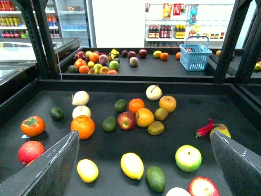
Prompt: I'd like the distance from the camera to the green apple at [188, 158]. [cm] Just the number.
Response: 52.2

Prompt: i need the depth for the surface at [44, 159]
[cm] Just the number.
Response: 7.2

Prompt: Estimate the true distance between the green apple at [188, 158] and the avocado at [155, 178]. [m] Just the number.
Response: 0.127

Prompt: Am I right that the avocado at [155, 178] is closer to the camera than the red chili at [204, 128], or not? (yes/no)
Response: Yes

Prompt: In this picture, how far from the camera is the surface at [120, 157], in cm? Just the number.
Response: 59.5

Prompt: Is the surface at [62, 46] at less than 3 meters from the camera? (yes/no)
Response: Yes

